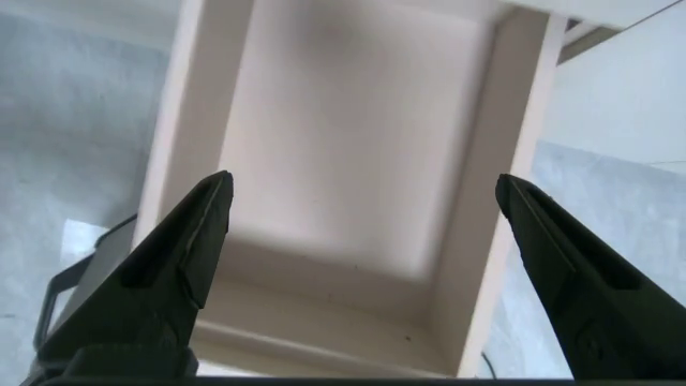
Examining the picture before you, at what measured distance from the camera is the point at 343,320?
17.59 inches

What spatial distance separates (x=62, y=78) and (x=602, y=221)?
1.260 m

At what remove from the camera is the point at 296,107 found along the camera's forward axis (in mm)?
454

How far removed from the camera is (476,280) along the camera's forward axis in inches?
13.73

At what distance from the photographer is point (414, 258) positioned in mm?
473

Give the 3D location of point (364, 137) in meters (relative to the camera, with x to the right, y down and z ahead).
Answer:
(0.029, -0.070, 0.453)

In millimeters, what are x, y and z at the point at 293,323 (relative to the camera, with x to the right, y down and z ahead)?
(-58, 153, 408)

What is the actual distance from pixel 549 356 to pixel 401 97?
76.5cm

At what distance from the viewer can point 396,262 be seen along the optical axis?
47.6 centimetres

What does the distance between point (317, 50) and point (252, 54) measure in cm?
8.4

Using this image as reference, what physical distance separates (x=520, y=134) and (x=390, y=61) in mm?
185

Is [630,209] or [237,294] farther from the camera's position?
[630,209]

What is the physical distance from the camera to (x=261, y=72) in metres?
0.448

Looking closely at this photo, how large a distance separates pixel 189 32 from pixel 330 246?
29.8 centimetres

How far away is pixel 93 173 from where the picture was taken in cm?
80.3

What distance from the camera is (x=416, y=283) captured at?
1.569 feet

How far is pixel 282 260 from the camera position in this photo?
1.581 feet

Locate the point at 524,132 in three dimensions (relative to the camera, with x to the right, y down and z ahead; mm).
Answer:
(165, -54, 317)

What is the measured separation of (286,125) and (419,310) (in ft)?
1.012

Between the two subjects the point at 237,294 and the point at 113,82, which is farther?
the point at 113,82

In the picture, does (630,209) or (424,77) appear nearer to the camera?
(424,77)
